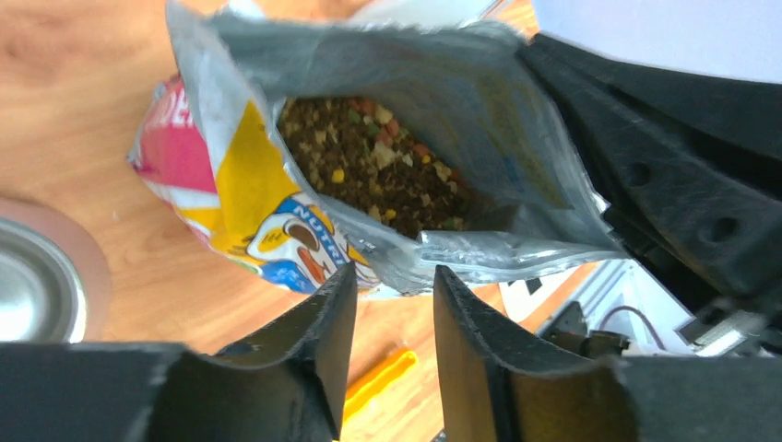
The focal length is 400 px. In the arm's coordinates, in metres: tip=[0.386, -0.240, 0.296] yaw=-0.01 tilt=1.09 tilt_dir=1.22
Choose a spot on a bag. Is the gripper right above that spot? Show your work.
Bag: pixel (547, 243)
Spot straight below the gripper: (287, 267)
Error right in the picture: about 0.116 m
Error up in the picture: about 0.015 m
Picture right, in the arm's axes = (cos(yaw), sin(yaw)) = (cos(-0.01), sin(-0.01)) = (1.000, -0.010)
Picture up, in the arm's axes = (-sin(yaw), cos(yaw)) = (0.010, 1.000)
Move = error right * picture right + error up * picture up = 0.116 * (1.000, -0.010) + 0.015 * (0.010, 1.000) = (0.116, 0.014) m
New position = tip + move = (0.386, -0.240) + (0.116, 0.014) = (0.502, -0.226) m
Distance to move = sqrt(0.116^2 + 0.014^2) = 0.117 m
Lined up (within 0.02 m)? 0.117 >= 0.02, so no
